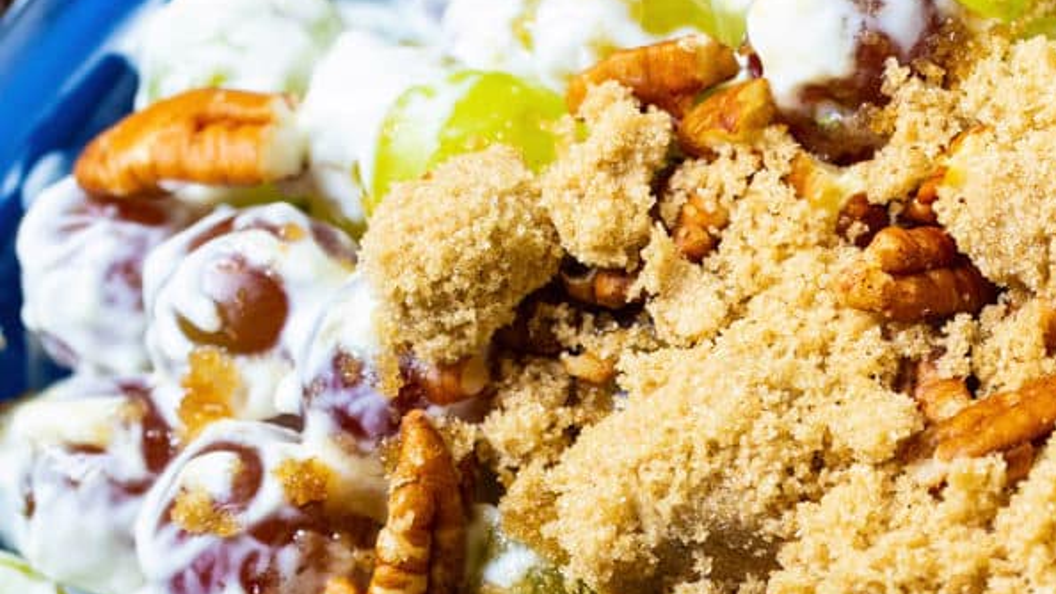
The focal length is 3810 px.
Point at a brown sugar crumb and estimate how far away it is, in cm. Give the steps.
Pixel: (456, 253)
Edges: (395, 351), (520, 155)
Size in pixels = √((520 - 395)² + (351 - 155)²) = 232 px
Physical size ≈ 1.9 cm
Distance from the camera = focal length × physical size / size in pixels = 3810 × 1.9 / 232 = 31.2 cm
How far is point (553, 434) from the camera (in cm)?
31.6
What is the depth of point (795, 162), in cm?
31.9
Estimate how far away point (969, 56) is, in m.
0.321
